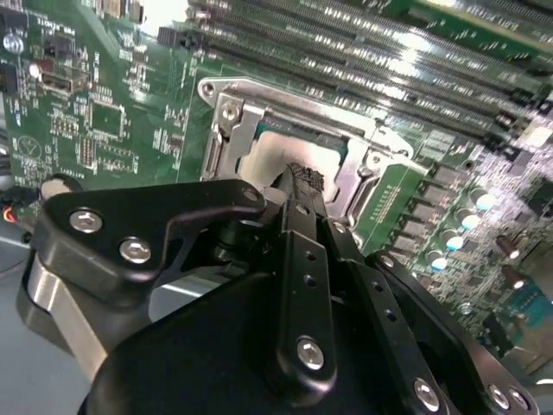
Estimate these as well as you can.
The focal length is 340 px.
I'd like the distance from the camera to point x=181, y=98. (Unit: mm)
Roughly 156 millimeters from the viewpoint.
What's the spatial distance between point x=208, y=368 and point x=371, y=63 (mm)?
About 129 millimeters.
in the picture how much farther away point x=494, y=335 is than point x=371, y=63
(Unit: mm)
61 millimeters, approximately.
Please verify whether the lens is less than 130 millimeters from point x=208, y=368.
Yes
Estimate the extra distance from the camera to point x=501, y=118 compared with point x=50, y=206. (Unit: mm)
I'd say 74 millimeters.
